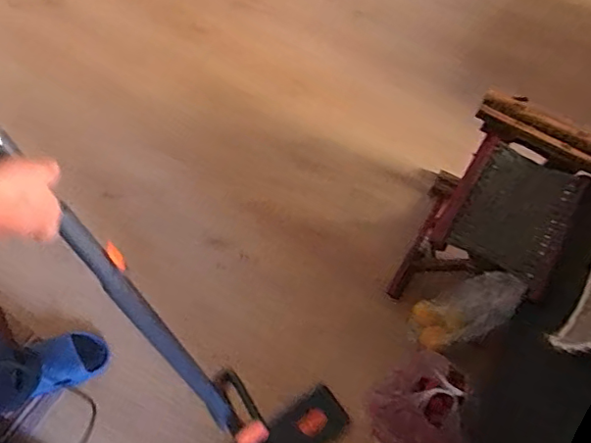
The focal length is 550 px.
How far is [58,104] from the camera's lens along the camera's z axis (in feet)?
5.049

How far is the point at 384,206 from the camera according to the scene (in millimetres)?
1474

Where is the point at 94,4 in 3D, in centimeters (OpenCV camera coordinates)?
(-63.9, -69.2, 171.2)

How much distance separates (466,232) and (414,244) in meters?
0.195

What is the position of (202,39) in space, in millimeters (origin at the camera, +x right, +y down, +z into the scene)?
(-279, -545, 1632)

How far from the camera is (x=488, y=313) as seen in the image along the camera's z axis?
1197 mm

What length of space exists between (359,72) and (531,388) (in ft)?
3.268

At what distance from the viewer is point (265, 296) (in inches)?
51.05

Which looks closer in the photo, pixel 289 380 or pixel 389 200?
pixel 289 380

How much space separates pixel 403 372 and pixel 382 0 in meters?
1.190

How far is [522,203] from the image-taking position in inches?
46.47

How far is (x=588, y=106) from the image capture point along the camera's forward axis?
171.4cm

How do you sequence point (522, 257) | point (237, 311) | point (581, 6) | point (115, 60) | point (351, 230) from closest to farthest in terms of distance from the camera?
point (522, 257) < point (237, 311) < point (351, 230) < point (115, 60) < point (581, 6)

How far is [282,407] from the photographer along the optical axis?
3.883 feet

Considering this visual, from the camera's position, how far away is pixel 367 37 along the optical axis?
1.724 meters

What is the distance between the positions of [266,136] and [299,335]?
22.12 inches

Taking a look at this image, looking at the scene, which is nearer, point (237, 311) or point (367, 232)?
point (237, 311)

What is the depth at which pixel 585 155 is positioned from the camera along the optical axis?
3.830 feet

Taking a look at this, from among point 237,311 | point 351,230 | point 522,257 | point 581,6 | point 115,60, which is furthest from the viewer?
point 581,6

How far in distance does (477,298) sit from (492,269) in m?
0.071

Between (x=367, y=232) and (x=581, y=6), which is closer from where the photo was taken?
(x=367, y=232)

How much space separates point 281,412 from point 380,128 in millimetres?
828

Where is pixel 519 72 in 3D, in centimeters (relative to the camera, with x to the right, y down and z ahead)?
(68.9, -46.1, 174.5)
